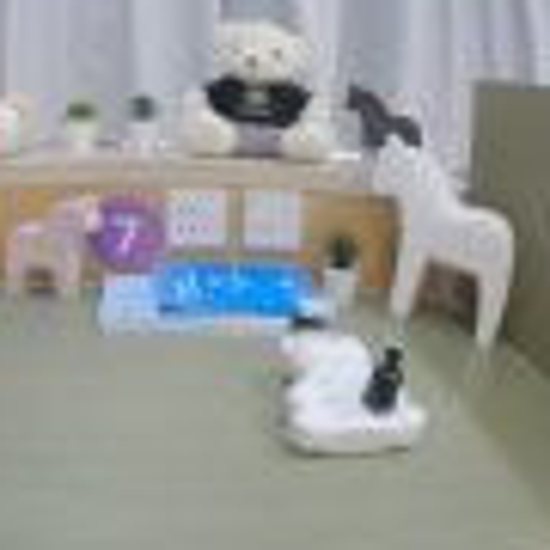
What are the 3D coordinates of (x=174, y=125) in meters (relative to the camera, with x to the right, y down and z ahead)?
(-0.203, -0.334, 1.139)

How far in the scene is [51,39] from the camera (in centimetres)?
110.7

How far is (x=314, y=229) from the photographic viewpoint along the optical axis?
848 mm

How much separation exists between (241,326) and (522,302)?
0.428 metres

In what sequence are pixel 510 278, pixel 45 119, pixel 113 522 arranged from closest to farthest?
pixel 113 522
pixel 510 278
pixel 45 119

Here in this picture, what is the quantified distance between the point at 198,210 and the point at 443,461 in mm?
502

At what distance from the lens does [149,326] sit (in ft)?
2.130

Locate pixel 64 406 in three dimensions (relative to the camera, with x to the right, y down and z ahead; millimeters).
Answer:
(-199, 123, 469)

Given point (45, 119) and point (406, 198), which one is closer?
point (406, 198)

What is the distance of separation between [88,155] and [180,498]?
59.6 centimetres

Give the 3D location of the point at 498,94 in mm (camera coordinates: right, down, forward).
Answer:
(377, -300, 767)

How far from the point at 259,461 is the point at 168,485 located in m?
0.085

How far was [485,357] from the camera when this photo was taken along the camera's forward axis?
711 millimetres

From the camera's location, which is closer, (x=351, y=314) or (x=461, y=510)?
(x=461, y=510)

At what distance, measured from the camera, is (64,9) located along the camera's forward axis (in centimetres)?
110.3

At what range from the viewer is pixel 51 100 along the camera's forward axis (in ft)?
3.766

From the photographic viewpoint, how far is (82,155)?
79.8cm

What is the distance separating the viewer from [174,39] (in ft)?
3.604

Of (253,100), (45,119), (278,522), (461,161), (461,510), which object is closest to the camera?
(278,522)

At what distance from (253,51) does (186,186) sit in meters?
0.250

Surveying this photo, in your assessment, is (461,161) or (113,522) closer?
(113,522)

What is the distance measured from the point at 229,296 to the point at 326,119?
35.3 centimetres

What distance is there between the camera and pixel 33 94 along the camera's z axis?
1.101 metres
